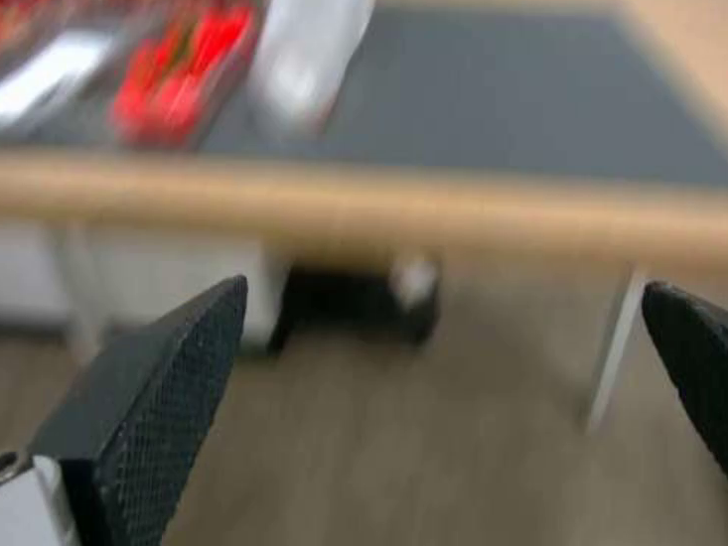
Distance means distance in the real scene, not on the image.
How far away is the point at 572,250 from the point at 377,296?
1043mm

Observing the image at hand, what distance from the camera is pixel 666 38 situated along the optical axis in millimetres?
467

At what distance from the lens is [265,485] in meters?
1.012

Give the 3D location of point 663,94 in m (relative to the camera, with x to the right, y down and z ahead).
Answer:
(0.239, -0.107, 0.363)

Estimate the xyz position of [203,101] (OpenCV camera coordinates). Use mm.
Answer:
(-111, -89, 344)

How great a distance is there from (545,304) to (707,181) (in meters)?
1.131

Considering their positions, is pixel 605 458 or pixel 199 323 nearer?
pixel 199 323

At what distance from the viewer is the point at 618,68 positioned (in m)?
0.407

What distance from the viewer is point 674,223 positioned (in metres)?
0.244

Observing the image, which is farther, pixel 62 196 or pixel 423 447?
pixel 423 447

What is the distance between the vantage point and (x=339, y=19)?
0.350 m

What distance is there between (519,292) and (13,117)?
4.125 ft

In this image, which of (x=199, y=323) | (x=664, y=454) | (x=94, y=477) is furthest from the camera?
(x=664, y=454)

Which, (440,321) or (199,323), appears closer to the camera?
(199,323)

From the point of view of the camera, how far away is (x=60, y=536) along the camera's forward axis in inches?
2.43

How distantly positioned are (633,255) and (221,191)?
0.232 metres

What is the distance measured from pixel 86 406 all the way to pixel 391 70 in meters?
0.384

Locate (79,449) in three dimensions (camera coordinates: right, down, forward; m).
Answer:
(-0.039, 0.018, 0.069)

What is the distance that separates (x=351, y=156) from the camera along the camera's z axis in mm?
317

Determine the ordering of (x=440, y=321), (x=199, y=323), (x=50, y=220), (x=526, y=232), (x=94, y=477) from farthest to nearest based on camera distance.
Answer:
(x=440, y=321)
(x=50, y=220)
(x=526, y=232)
(x=199, y=323)
(x=94, y=477)

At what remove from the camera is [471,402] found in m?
1.131

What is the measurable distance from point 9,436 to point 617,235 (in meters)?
1.310

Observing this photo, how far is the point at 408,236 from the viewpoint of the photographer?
260mm
